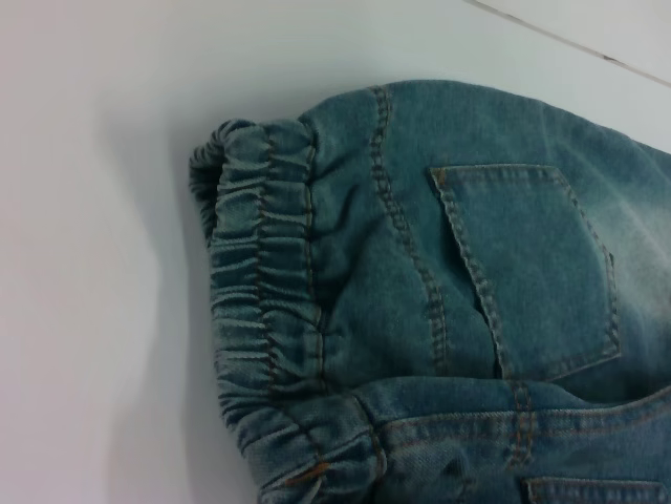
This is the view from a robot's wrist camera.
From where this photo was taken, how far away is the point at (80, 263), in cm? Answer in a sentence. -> The distance between the lens and the point at (80, 263) is 21.9 centimetres.
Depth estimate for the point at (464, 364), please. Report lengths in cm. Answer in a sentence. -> From the lens, the point at (464, 364) is about 28.8 centimetres away.
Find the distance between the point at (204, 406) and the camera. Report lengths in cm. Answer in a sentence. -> Measured from the camera, the point at (204, 406) is 22.7 centimetres away.
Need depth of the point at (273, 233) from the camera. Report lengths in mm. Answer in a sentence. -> The point at (273, 233) sits 248 millimetres from the camera.
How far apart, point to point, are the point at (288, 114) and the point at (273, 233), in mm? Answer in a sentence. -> The distance from the point at (288, 114) to the point at (273, 233) is 72 millimetres.
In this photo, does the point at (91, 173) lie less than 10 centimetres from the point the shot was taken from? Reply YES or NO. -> NO
